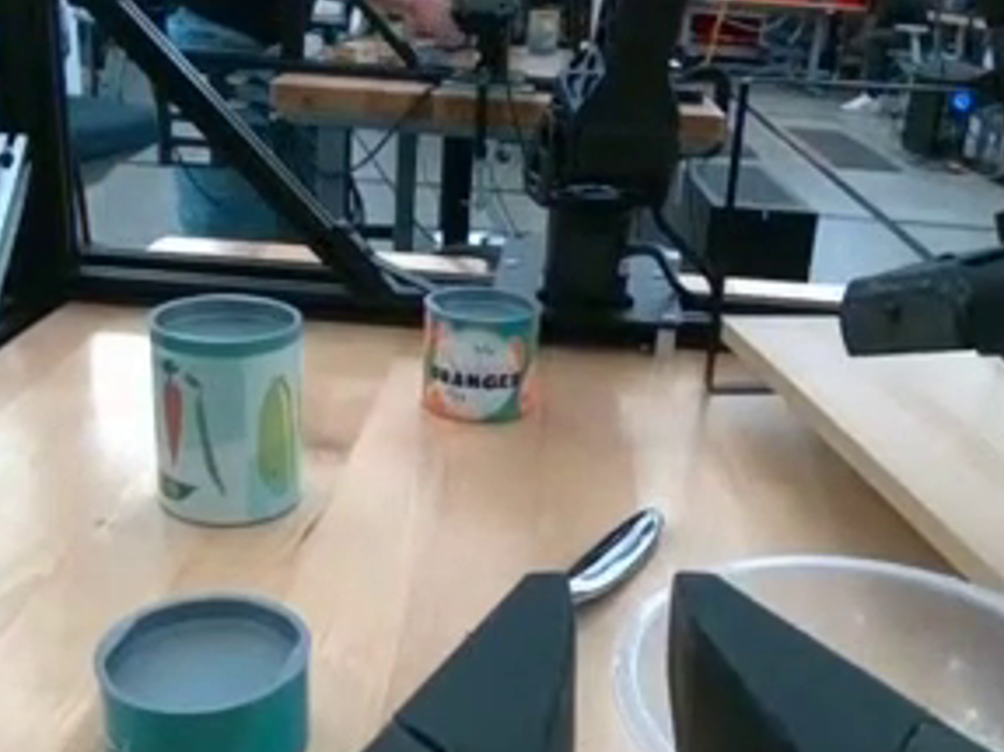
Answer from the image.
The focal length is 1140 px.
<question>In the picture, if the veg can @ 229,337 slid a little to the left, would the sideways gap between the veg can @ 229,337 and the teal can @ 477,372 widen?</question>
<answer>yes</answer>
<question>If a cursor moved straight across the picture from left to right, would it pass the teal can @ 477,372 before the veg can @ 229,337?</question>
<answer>no</answer>
